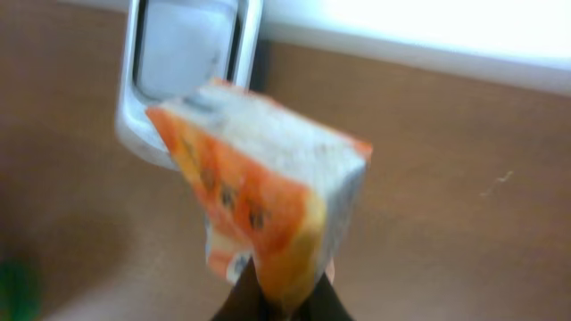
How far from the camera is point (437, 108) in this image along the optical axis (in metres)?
0.24

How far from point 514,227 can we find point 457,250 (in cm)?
4.8

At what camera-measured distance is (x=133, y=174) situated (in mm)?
256

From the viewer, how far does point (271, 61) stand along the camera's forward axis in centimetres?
26.4

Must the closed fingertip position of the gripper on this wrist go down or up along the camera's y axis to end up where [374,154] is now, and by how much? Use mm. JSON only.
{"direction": "up", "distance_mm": 39}

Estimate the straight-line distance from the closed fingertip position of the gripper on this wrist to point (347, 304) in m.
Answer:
0.16

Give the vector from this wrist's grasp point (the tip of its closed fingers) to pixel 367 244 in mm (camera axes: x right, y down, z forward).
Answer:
(67, 33, 135)

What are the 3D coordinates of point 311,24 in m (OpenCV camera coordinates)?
(0.027, -0.124, 0.265)

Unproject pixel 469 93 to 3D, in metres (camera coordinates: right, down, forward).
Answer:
(0.159, -0.056, 0.244)

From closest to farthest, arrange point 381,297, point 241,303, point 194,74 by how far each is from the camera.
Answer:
point 241,303 < point 194,74 < point 381,297

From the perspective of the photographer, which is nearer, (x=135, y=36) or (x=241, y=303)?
(x=241, y=303)

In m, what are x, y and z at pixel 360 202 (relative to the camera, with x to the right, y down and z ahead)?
(0.063, 0.035, 0.236)

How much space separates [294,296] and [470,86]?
0.26 meters

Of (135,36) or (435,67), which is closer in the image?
(135,36)

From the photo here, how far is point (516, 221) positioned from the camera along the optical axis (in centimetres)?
22.4

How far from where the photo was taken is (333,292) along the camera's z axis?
0.217ft

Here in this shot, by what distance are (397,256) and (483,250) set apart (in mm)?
65

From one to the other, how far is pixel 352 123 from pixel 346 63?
5.6 cm

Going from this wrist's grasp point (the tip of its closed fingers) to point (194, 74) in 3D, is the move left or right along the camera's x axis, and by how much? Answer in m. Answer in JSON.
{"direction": "left", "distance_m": 0.059}

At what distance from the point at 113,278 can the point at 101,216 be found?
0.05 m

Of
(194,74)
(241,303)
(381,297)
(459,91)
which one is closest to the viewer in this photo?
(241,303)

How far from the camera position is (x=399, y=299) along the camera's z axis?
220mm

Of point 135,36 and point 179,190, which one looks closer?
point 135,36

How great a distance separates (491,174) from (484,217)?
35mm

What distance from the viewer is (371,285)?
0.22m

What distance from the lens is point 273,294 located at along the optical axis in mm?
69

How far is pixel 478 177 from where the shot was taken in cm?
23.1
